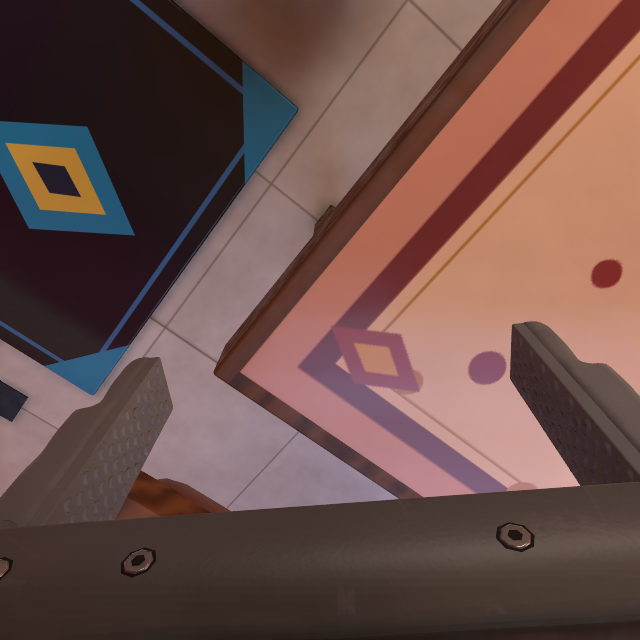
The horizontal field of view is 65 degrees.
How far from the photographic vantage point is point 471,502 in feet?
0.24

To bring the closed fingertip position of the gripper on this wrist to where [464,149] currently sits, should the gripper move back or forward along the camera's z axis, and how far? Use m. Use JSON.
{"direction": "forward", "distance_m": 0.308}

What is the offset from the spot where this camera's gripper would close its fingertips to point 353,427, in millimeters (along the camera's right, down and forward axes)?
(35, 111, 430)

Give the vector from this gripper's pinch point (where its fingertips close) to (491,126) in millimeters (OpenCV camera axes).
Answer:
(153, -193, 300)

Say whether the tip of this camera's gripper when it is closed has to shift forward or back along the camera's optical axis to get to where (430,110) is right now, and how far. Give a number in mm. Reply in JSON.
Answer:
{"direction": "forward", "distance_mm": 296}

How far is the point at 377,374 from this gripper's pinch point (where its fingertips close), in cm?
40.9

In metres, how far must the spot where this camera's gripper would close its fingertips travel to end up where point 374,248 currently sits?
0.36

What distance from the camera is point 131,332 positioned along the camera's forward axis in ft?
4.59

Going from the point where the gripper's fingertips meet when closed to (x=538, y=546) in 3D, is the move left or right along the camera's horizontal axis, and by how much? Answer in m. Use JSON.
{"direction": "right", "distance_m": 0.023}

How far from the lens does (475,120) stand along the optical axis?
461mm

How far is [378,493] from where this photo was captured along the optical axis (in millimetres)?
1616

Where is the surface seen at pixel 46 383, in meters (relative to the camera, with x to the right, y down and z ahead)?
(-0.805, 0.187, 1.483)

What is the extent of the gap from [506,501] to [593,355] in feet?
1.81

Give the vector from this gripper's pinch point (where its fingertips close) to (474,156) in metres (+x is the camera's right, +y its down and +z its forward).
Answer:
(0.140, -0.169, 0.310)

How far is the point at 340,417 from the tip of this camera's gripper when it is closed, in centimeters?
43.7

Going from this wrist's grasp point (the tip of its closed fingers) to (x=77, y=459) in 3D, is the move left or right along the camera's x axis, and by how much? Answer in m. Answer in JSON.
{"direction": "left", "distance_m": 0.060}

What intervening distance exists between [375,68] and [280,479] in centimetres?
119.8

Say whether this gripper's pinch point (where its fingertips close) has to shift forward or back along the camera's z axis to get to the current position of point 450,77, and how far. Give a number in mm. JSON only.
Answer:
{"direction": "forward", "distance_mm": 292}

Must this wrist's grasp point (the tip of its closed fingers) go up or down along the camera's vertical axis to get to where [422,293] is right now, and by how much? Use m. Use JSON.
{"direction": "up", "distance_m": 0.043}

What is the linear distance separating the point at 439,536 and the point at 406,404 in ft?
1.72
